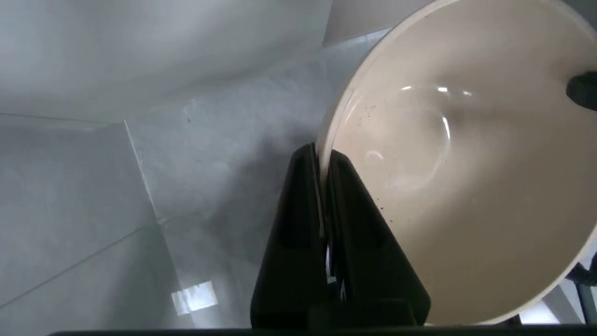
Question: If I'm looking through this camera, how far away is point column 215, row 169?
Answer: 26.8 in

Question: Depth of point column 66, row 244 from the viewer?
Answer: 18.1 in

Question: Work out how far point column 210, row 78 is from point column 293, row 15.
Answer: 6.9 in

Question: What's the depth to point column 293, row 15?
Answer: 11.5 in

Question: Need the camera-distance difference: point column 237, row 270 minus point column 32, row 86.
Answer: 17.1 in

